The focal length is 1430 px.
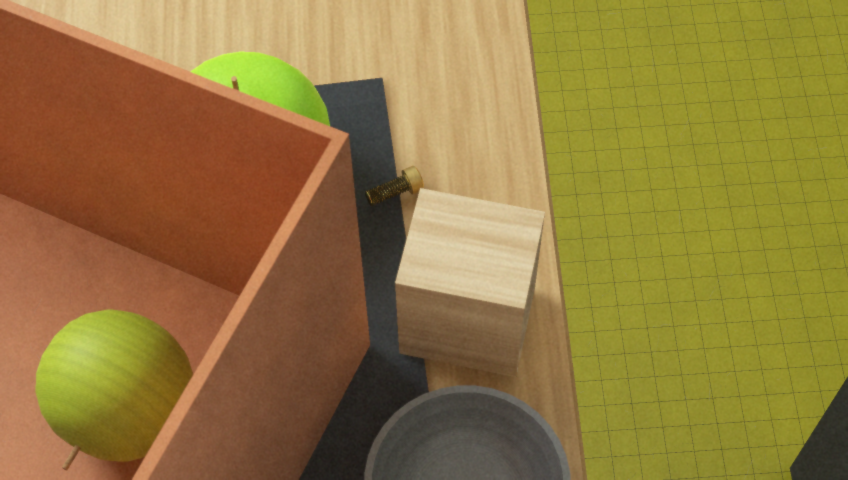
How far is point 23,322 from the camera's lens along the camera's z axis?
63.2 centimetres

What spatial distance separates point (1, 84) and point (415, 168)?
19.0 cm

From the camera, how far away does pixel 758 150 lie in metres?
1.707

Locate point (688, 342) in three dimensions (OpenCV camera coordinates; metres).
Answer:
(0.293, 0.114, 1.589)

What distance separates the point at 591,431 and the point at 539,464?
96.9 centimetres

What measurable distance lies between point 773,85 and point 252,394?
137.4 cm

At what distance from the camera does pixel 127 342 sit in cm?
56.0

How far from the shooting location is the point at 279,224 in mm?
554

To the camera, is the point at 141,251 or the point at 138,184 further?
the point at 141,251

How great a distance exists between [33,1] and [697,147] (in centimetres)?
111.7

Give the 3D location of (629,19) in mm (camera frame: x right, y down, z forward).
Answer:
(258, -277, 1802)

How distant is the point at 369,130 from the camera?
0.682 meters

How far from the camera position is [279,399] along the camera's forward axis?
52.4cm

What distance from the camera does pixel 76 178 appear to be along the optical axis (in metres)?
0.607

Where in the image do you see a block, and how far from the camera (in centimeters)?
[468, 281], 56.7 centimeters

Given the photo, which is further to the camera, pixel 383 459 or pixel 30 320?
pixel 30 320

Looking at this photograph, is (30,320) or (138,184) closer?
(138,184)

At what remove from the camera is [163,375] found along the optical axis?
0.563 metres
